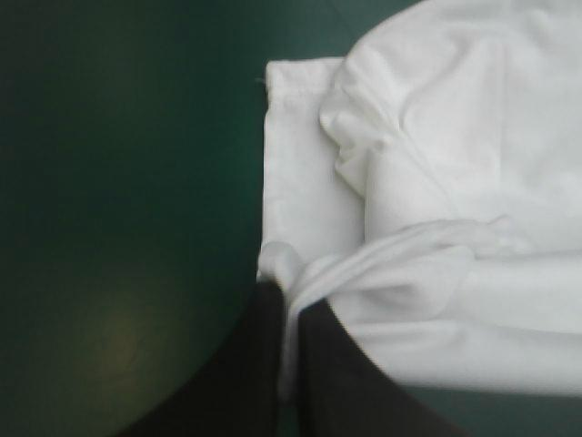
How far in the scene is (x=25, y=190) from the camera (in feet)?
0.89

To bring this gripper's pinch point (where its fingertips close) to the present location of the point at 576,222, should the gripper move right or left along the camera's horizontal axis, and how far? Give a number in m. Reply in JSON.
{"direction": "right", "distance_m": 0.138}

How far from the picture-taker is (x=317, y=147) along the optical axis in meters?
0.25

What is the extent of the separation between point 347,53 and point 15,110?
0.21 meters

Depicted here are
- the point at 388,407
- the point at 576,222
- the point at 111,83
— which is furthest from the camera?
the point at 111,83

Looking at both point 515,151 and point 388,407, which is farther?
point 515,151

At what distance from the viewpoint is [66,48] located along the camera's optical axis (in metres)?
0.29

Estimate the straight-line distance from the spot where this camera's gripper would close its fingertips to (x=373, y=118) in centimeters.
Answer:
14.2

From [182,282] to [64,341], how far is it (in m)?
0.07

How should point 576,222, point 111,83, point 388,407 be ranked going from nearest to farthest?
point 388,407 → point 576,222 → point 111,83

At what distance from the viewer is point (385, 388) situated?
71 mm

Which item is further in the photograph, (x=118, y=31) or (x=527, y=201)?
(x=118, y=31)

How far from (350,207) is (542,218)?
9.3 cm

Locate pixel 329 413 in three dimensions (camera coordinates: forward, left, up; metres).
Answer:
(0.064, -0.006, -0.031)

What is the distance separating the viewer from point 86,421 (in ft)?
0.81

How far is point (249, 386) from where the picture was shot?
71 mm

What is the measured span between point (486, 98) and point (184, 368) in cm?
21.8

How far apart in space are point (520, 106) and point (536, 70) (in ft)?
0.07

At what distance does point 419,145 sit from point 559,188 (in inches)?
2.78

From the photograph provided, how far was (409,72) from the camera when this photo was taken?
0.811 ft

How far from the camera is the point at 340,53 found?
273mm

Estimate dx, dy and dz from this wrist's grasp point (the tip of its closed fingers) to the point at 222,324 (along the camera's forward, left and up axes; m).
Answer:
(0.131, 0.038, -0.040)

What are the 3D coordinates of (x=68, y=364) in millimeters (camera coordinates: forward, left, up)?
(253, 122, -94)

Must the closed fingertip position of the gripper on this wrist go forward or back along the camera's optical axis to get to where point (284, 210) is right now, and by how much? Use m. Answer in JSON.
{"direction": "forward", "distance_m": 0.121}

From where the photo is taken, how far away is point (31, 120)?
0.918ft

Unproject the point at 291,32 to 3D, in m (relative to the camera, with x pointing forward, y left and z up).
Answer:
(0.279, -0.003, 0.101)
